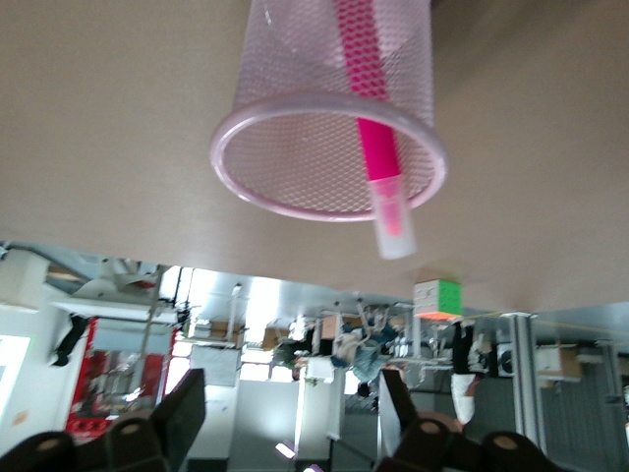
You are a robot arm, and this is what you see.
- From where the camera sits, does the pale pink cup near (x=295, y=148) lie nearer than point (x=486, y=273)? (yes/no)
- yes
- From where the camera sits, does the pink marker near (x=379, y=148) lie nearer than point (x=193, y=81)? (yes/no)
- yes
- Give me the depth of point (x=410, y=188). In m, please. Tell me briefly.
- The camera is separated from point (x=410, y=188) by 0.168 m.
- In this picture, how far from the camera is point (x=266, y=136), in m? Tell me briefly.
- Seen from the camera, point (x=266, y=136) lies at a depth of 0.169 m.
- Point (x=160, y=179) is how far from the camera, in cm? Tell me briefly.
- The depth of point (x=160, y=179) is 35.9 cm.
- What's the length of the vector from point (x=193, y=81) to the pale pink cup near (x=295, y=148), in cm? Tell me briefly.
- The 3D distance between point (x=193, y=81) and the pale pink cup near (x=295, y=148) comes to 9.3 cm.
